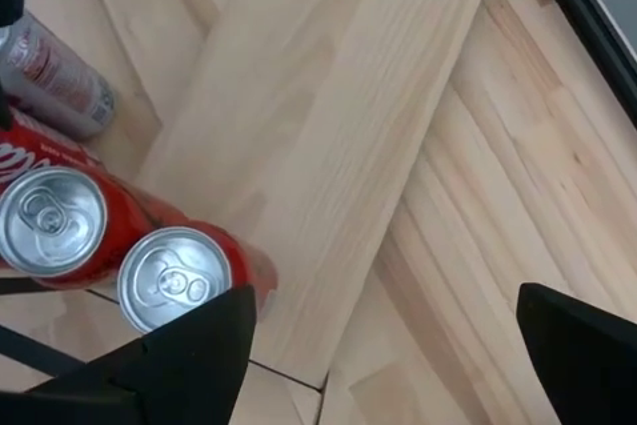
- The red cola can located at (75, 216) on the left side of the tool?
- yes
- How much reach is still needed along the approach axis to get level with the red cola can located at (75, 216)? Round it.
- Still 0.10 m.
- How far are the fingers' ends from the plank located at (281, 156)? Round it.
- Approximately 0.25 m.
